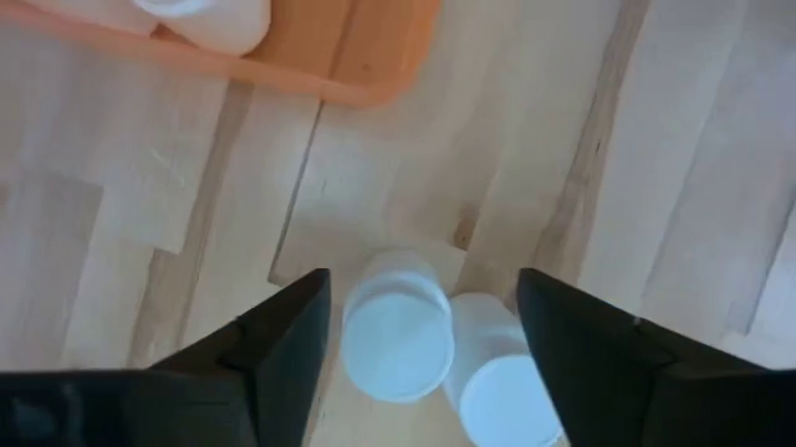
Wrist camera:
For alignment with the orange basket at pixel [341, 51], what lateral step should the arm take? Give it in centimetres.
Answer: left: 3.6
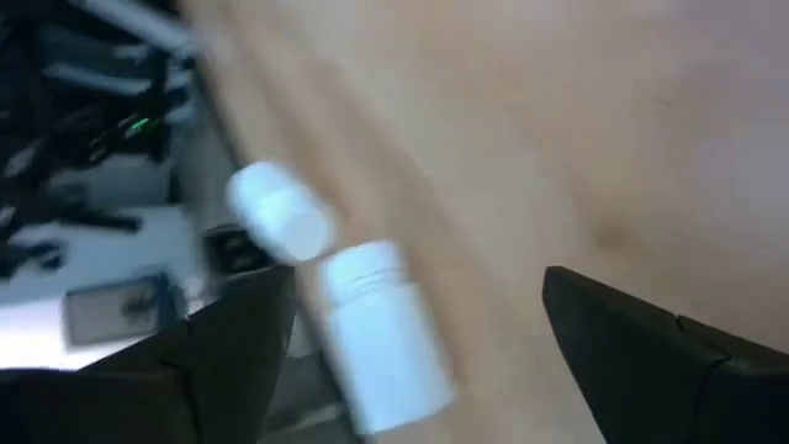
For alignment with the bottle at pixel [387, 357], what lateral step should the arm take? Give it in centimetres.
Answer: left: 1.3
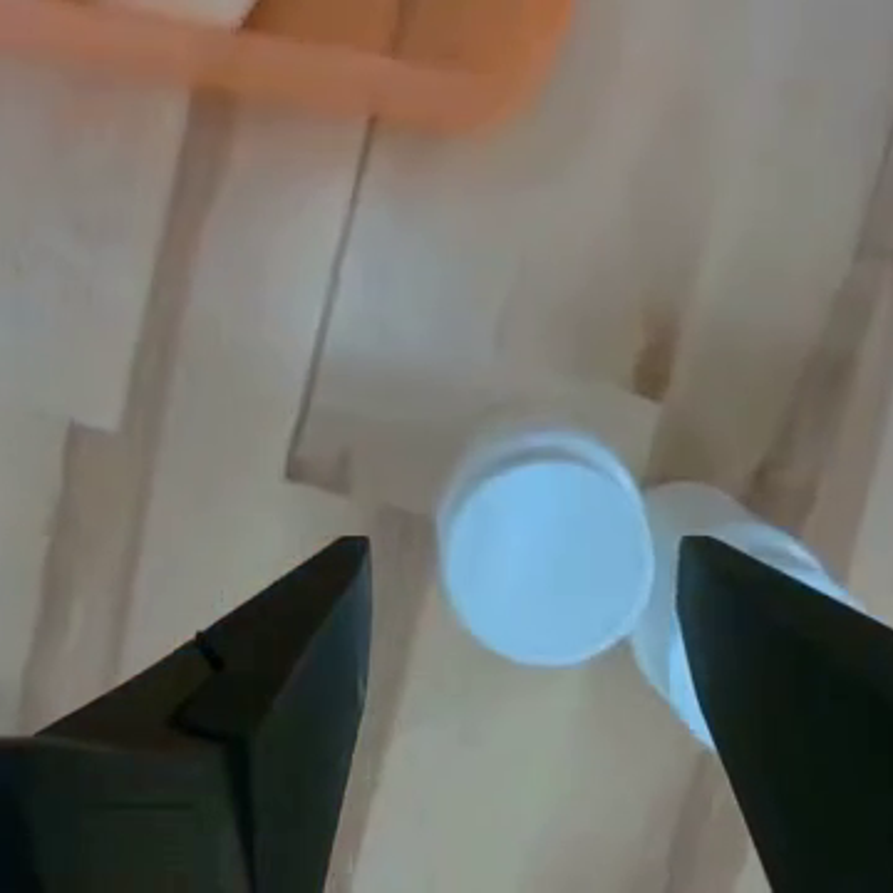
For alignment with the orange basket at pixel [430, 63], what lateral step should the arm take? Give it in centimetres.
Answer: left: 2.0
